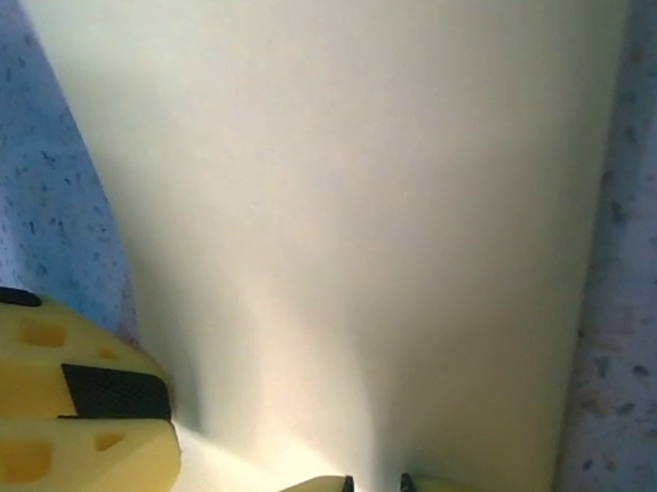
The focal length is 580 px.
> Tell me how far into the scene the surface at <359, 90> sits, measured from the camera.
Roughly 8 centimeters.
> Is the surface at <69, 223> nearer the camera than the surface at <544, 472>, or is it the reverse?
Going with the surface at <544, 472>.
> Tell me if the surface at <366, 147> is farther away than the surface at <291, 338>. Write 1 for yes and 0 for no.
0
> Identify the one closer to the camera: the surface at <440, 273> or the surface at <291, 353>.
The surface at <440, 273> is closest.
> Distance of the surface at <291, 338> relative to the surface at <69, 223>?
About 8 centimeters apart.
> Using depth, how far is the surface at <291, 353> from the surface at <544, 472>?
My estimate is 5 centimeters.
